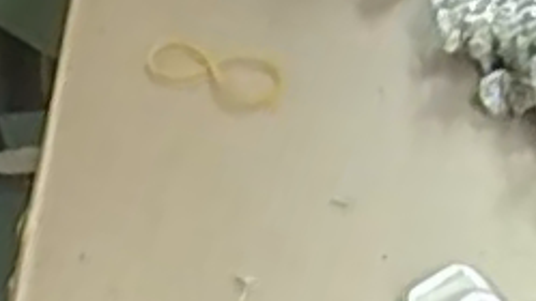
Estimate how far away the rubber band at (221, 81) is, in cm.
43.8
